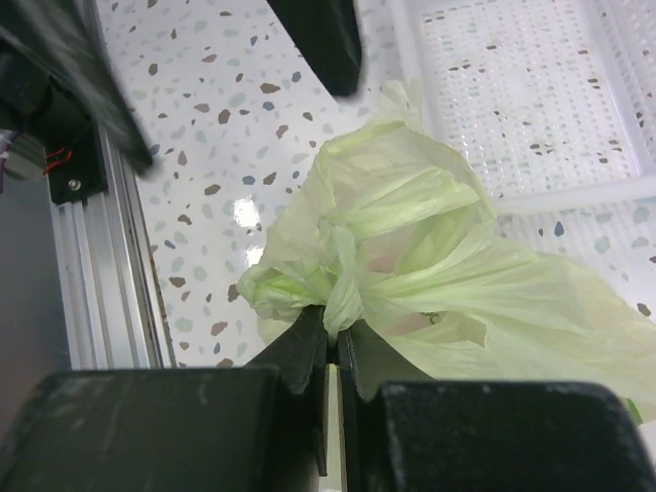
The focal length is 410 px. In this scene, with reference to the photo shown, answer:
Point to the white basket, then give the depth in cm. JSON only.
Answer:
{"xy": [534, 92], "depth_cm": 44.4}

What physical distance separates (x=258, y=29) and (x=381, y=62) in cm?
17.5

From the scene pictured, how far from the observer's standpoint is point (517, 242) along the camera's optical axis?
39.8 centimetres

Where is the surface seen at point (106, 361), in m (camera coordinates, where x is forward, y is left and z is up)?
(0.442, 0.243, -0.126)

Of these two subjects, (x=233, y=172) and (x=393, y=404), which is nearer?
(x=393, y=404)

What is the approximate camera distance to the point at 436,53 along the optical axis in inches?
18.78

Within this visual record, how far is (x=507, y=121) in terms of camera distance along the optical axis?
1.444 ft

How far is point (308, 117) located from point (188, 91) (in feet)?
0.55

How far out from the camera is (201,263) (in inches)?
18.02

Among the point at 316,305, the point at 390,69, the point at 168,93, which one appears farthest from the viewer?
the point at 168,93

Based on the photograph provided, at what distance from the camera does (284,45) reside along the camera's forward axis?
0.52 metres

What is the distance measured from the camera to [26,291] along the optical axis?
48.1cm

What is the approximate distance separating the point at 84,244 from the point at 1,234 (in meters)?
0.12

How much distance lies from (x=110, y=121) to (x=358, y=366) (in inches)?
2.62

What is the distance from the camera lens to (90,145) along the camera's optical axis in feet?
1.68

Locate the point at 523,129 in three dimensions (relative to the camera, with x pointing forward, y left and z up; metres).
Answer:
(0.434, -0.213, 0.126)

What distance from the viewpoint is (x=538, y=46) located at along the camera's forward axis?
458mm

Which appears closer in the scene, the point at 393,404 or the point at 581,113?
the point at 393,404
